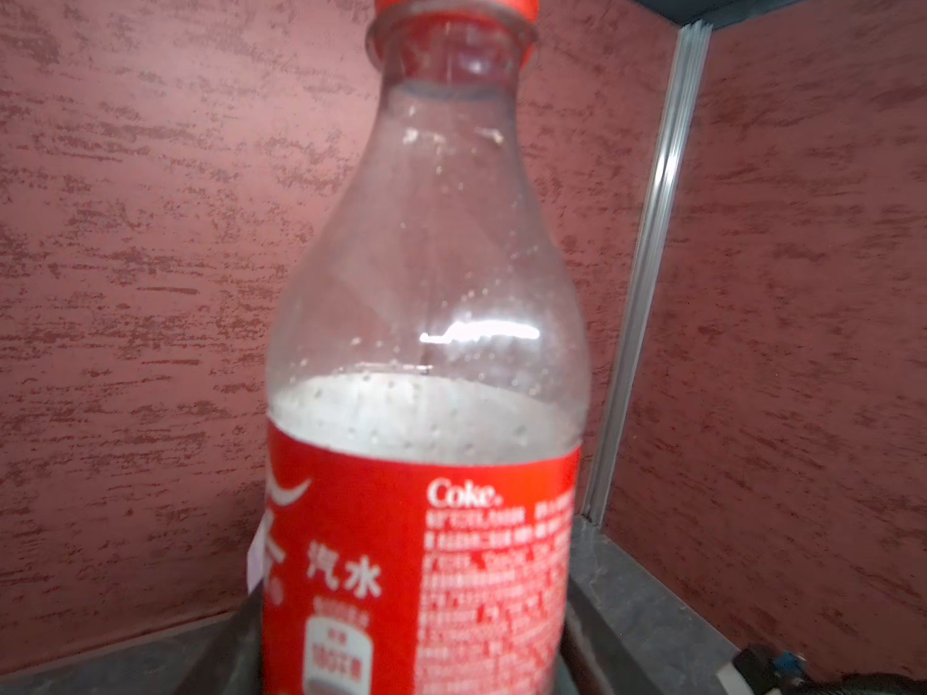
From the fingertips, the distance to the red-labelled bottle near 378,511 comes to 5 centimeters.
